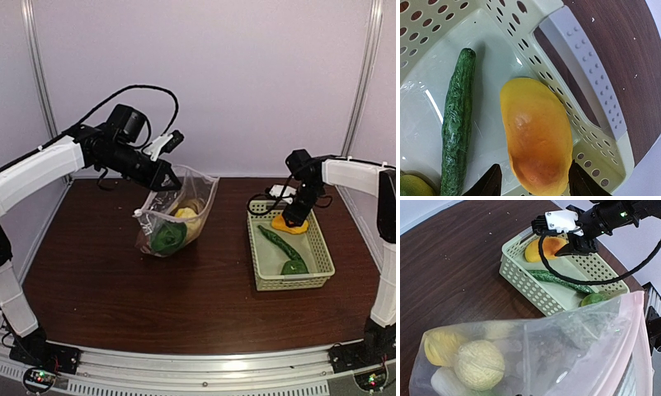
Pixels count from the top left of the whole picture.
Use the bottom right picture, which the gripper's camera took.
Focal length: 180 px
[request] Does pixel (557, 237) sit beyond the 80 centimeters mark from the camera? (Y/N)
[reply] N
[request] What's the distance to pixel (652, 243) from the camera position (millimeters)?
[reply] 538
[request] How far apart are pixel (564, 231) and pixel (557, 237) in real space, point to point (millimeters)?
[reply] 147
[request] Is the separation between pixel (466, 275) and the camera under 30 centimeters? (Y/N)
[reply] N
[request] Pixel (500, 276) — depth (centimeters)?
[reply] 40.4
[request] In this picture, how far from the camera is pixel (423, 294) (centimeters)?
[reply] 32.4
